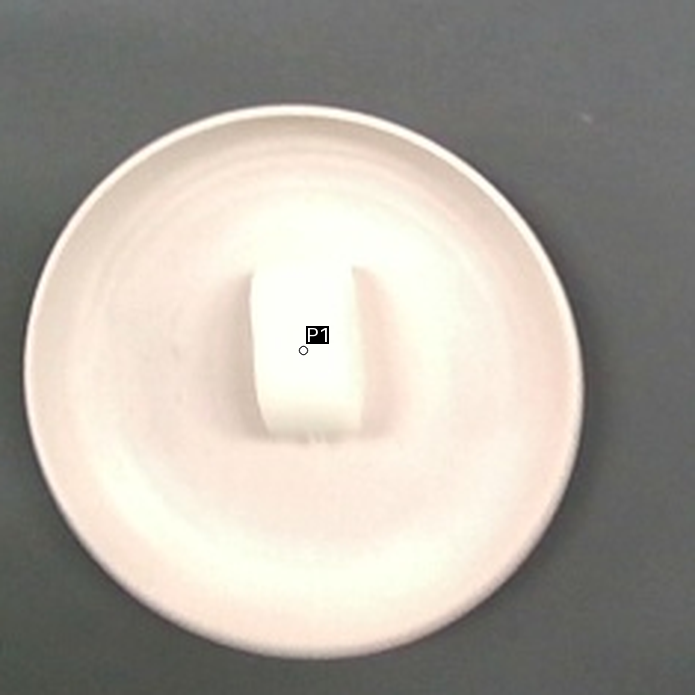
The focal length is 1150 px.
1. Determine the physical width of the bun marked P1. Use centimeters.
About 3.8 cm.
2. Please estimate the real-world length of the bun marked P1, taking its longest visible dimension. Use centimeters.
About 6.2 cm.
